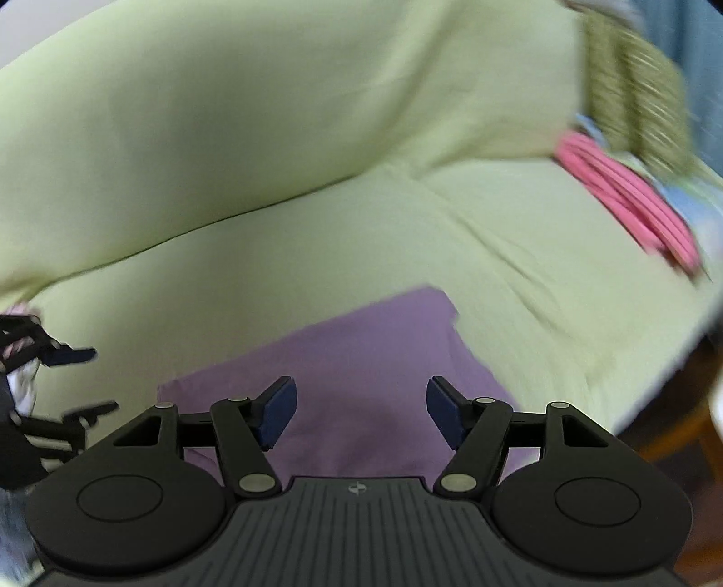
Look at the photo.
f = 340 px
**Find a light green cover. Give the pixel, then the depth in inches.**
x=271, y=158, 20.1 inches

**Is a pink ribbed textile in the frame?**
yes

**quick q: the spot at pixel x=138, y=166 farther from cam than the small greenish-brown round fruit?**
There isn't a small greenish-brown round fruit in this view.

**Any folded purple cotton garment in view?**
yes

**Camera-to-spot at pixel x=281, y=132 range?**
About 19.1 inches.

